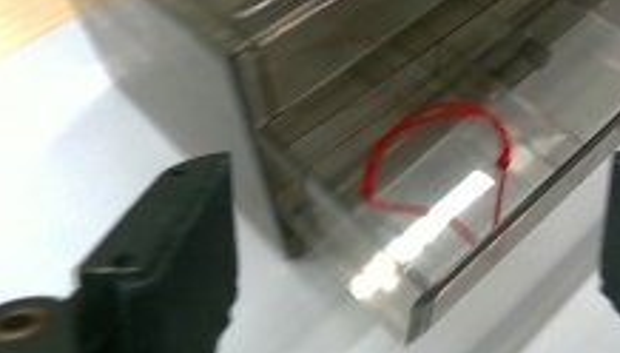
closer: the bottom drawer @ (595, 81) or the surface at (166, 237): surface at (166, 237)
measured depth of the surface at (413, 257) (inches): 9.1
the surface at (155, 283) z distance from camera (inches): 2.7
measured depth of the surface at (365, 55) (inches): 7.3
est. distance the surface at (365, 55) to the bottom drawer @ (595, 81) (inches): 5.6
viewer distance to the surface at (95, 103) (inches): 11.6
